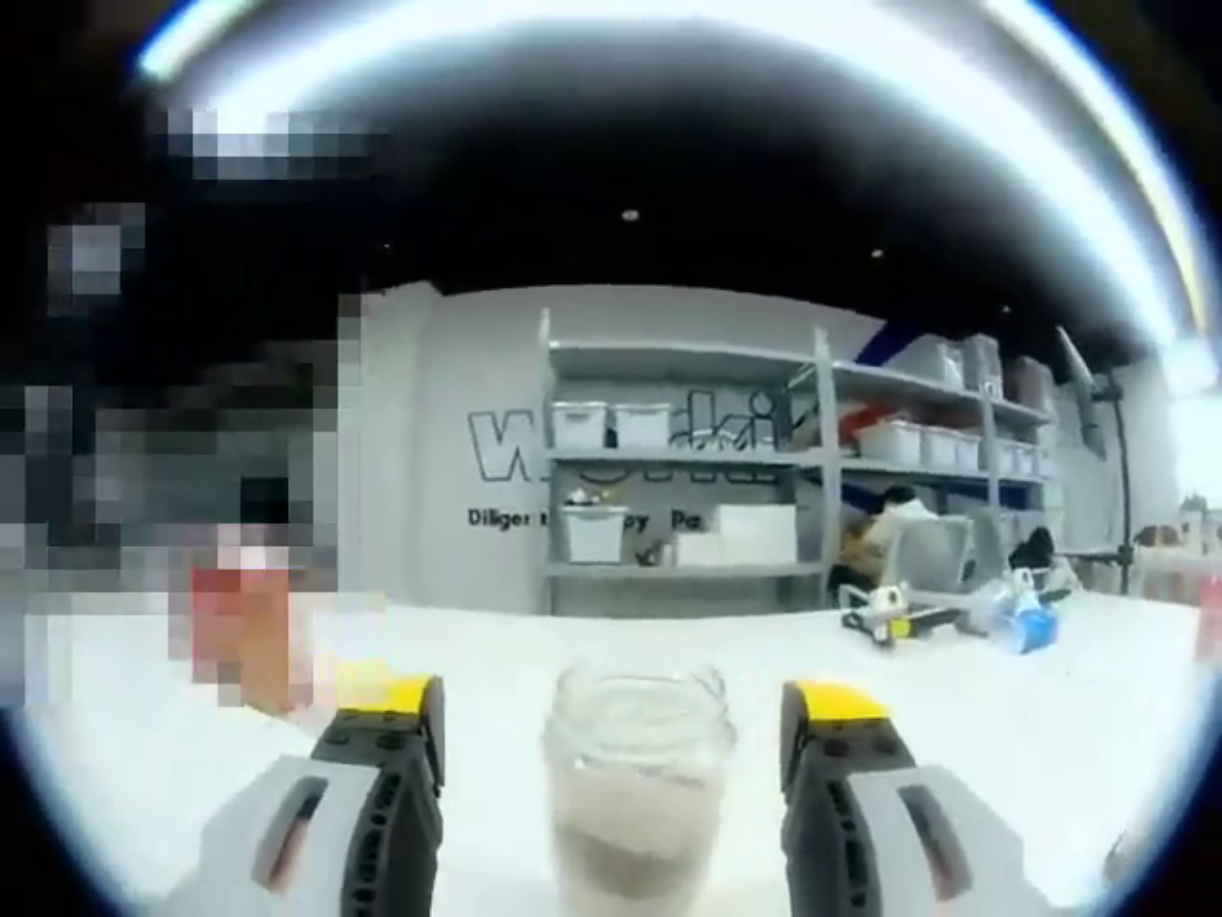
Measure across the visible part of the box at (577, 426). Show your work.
True size ≈ 26.9 cm
Edges: (552, 426), (606, 426)
Size in the image = 606 − 552 = 54 px
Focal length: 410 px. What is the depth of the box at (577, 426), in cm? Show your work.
Distance from the camera = focal length × true size / size in the image = 410 × 26.9 / 54 = 204.2 cm
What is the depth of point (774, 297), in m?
2.595
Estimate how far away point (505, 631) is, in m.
0.716
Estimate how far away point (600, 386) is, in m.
2.533
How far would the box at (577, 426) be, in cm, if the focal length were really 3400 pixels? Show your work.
Distance from the camera = focal length × true size / size in the image = 3400 × 26.9 / 54 = 1693.7 cm
